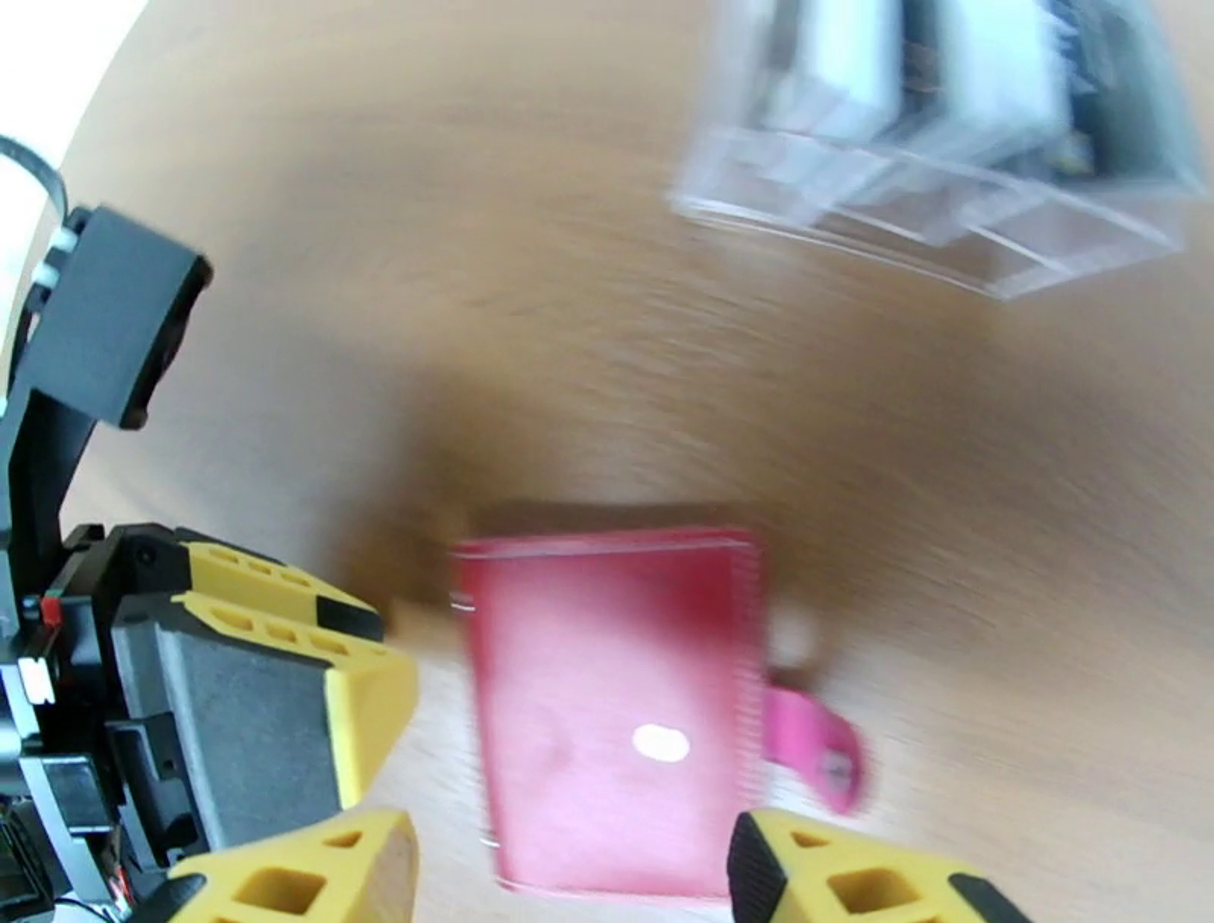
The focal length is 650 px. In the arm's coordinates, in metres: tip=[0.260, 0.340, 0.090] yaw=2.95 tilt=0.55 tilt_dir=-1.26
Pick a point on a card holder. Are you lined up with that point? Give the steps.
Card holder: at (615, 715)
Where the gripper would land: (686, 693)
Offset right in the picture ~ -0.019 m
Offset up in the picture ~ -0.008 m
Picture right, in the arm's axes = (cos(yaw), sin(yaw)) = (cos(2.95), sin(2.95)) = (-0.982, 0.190)
Picture up, in the arm's axes = (-sin(yaw), cos(yaw)) = (-0.190, -0.982)
Move = offset right * picture right + offset up * picture up = -0.019 * (-0.982, 0.190) + (-0.008) * (-0.190, -0.982) = (0.020, 0.004) m
New position = tip + move = (0.260, 0.340) + (0.020, 0.004) = (0.280, 0.344) m
Distance to move = sqrt(0.020**2 + 0.004**2) = 0.02040 m
Lined up (within 0.02 m)? 0.02040 >= 0.02, so no
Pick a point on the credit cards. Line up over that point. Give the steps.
Credit cards: at (1002, 69)
Where the gripper would land: (686, 693)
Offset right in the picture ~ 0.075 m
Offset up in the picture ~ 0.130 m
Picture right, in the arm's axes = (cos(yaw), sin(yaw)) = (cos(2.95), sin(2.95)) = (-0.982, 0.190)
Picture up, in the arm's axes = (-sin(yaw), cos(yaw)) = (-0.190, -0.982)
Move = offset right * picture right + offset up * picture up = 0.075 * (-0.982, 0.190) + 0.130 * (-0.190, -0.982) = (-0.098, -0.113) m
New position = tip + move = (0.260, 0.340) + (-0.098, -0.113) = (0.162, 0.227) m
Distance to move = sqrt((-0.098)**2 + (-0.113)**2) = 0.150 m
Already lined up (within 0.02 m)? 0.150 >= 0.02, so no
